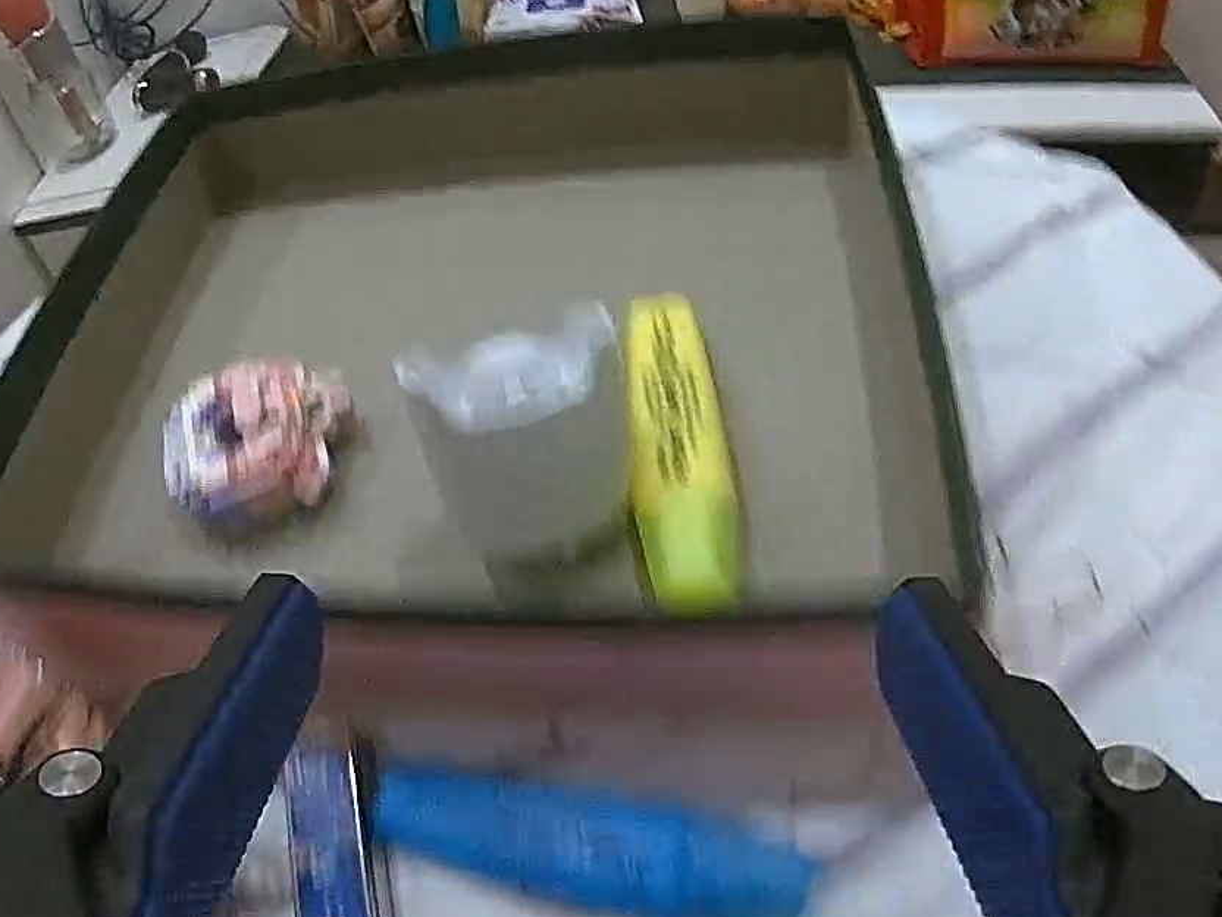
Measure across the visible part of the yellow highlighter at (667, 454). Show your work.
Actual size ≈ 2.5 cm
Edges: (634, 459), (727, 448)
Apparent size = sqrt((727 - 634)^2 + (459 - 448)^2) = 94 px
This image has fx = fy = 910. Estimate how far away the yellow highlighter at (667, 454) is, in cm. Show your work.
Distance = focal length * actual size / apparent size = 910 * 2.5 / 94 = 24.2 cm
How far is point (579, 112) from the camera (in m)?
0.350
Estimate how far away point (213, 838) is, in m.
0.075
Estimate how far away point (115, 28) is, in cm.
118.5
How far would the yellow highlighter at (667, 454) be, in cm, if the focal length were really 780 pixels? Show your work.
Distance = focal length * actual size / apparent size = 780 * 2.5 / 94 = 20.7 cm
